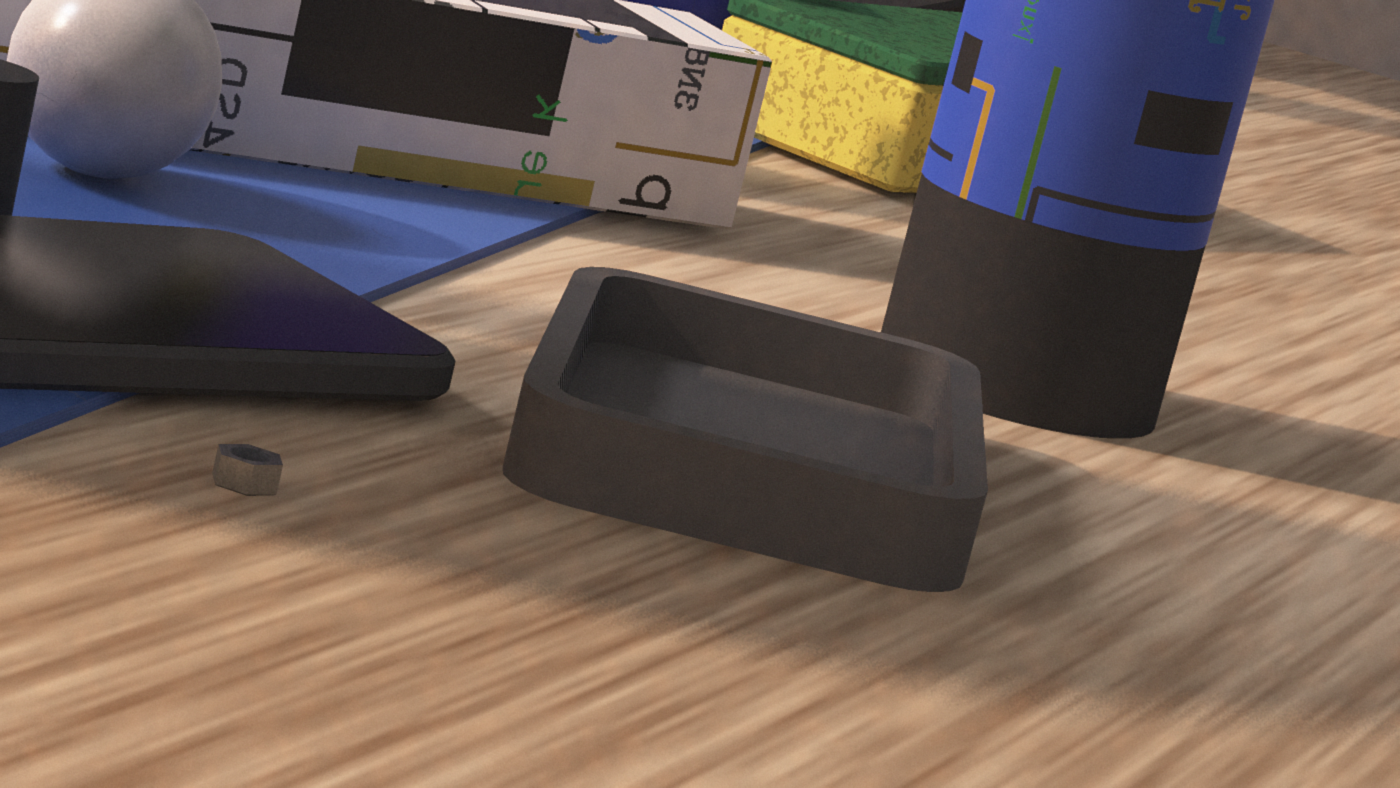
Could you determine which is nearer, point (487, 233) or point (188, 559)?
point (188, 559)

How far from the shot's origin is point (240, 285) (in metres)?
0.645

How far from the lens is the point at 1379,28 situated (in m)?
1.502

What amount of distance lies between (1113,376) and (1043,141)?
50 millimetres

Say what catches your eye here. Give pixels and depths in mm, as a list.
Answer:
- ball (118, 81): 716 mm
- nut (247, 469): 561 mm

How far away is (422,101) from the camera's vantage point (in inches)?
31.62

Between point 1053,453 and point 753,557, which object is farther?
point 1053,453

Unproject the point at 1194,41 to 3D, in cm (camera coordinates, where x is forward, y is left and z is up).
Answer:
(71.9, -9.7, 6.9)

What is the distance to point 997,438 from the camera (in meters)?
0.718

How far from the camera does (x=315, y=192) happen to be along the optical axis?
2.545ft

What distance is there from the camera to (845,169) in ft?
3.125

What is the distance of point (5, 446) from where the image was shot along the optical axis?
0.557m

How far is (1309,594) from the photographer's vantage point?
25.94 inches

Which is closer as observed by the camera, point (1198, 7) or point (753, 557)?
point (753, 557)

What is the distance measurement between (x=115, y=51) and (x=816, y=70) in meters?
0.282

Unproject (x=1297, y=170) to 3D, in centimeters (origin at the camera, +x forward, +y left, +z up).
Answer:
(117.8, -19.1, 7.2)

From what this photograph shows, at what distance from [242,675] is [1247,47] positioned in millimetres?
316

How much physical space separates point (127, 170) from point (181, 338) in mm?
137
